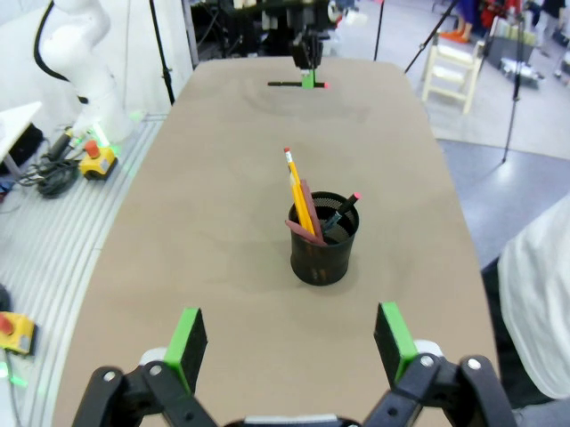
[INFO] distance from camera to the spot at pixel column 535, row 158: 2.06 metres
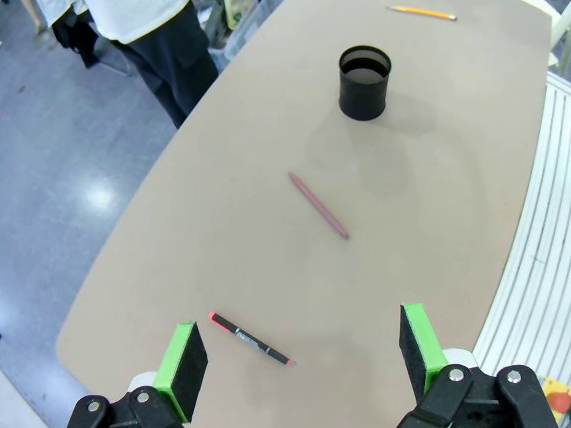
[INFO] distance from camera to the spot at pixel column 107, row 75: 2.11 metres
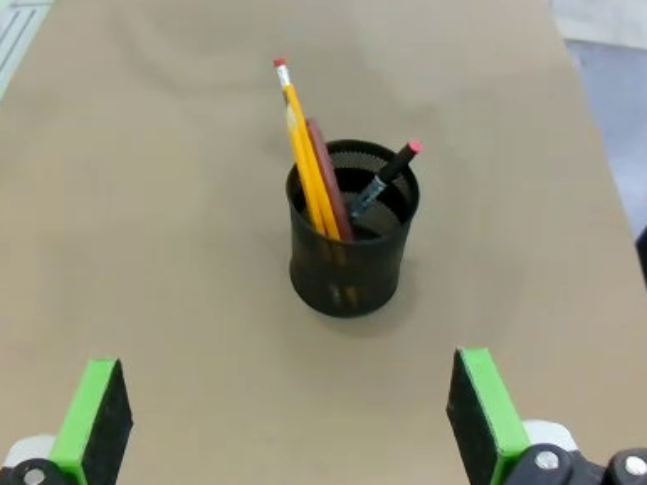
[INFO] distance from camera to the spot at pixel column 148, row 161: 0.52 metres
